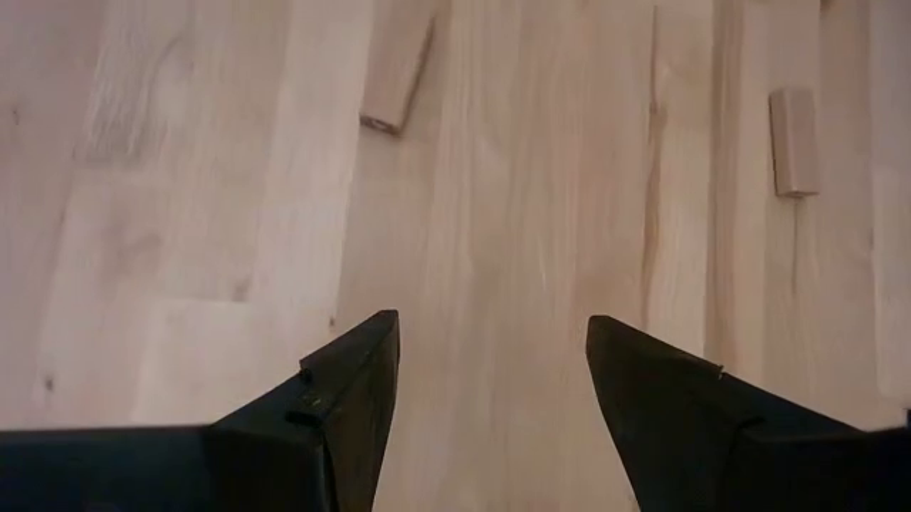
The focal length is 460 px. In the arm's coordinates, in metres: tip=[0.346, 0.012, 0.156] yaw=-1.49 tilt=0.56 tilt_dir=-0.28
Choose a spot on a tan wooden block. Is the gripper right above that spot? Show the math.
Tan wooden block: pixel (792, 107)
Where the gripper would land: (418, 340)
Offset right in the picture: about 0.275 m
Offset up in the picture: about 0.168 m
Picture right, in the arm's axes = (cos(yaw), sin(yaw)) = (cos(-1.49), sin(-1.49)) = (0.081, -0.997)
Picture up, in the arm's axes = (-sin(yaw), cos(yaw)) = (0.997, 0.081)
Move = offset right * picture right + offset up * picture up = 0.275 * (0.081, -0.997) + 0.168 * (0.997, 0.081) = (0.190, -0.261) m
New position = tip + move = (0.346, 0.012) + (0.190, -0.261) = (0.536, -0.249) m
Distance to move = sqrt(0.190^2 + (-0.261)^2) = 0.323 m
Lined up (within 0.02 m)? 0.323 >= 0.02, so no
